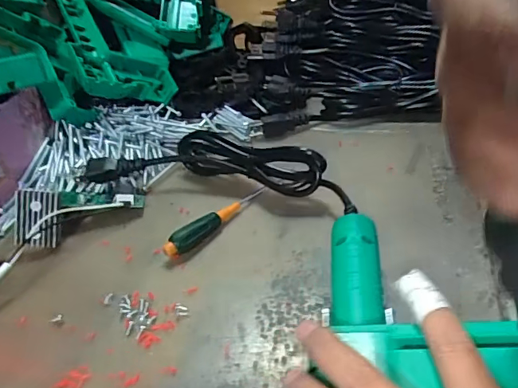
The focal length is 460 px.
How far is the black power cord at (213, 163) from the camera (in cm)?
42.2
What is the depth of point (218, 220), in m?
0.382
